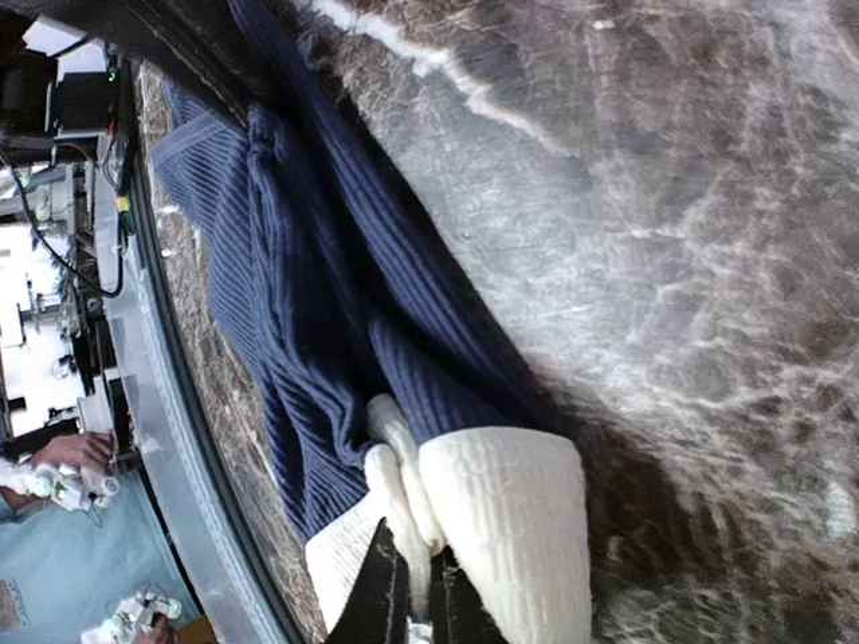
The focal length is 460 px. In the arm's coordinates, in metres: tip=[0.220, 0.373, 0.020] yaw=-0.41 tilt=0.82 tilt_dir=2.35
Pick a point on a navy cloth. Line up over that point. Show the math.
Navy cloth: pixel (336, 302)
Going straight down, the gripper lands at: (454, 532)
Gap right in the image ≈ -0.019 m
Gap up in the image ≈ 0.055 m
Image right, in the arm's axes = (cos(yaw), sin(yaw)) = (cos(-0.41), sin(-0.41)) = (0.917, -0.399)
Image up, in the arm's axes = (-sin(yaw), cos(yaw)) = (0.399, 0.917)
Move = gap right × image right + gap up × image up = -0.019 × (0.917, -0.399) + 0.055 × (0.399, 0.917) = (0.005, 0.058) m
New position = tip + move = (0.220, 0.373) + (0.005, 0.058) = (0.225, 0.431) m
Length of the move = √(0.005² + 0.058²) = 0.058 m
Lined up to begin with (within 0.02 m)? 0.058 ≥ 0.02, so no
